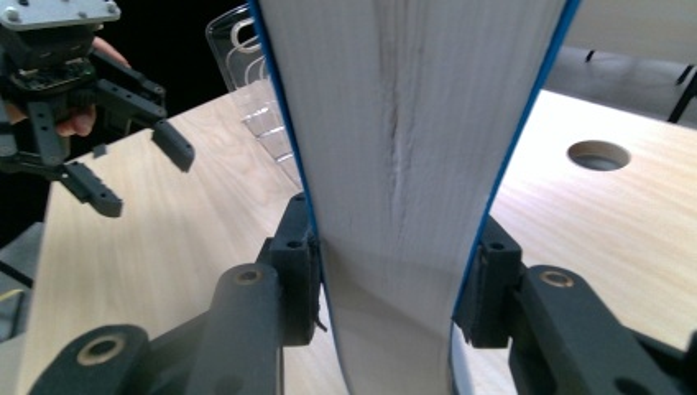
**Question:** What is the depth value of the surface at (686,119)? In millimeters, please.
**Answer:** 1385mm

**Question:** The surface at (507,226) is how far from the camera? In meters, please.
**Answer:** 0.293m

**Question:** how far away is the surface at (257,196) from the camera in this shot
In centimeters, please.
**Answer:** 39.8cm

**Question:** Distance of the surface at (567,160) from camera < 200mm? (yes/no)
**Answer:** No

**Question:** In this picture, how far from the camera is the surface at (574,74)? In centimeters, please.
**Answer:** 183.5cm

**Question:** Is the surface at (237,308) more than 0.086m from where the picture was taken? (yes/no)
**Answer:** No

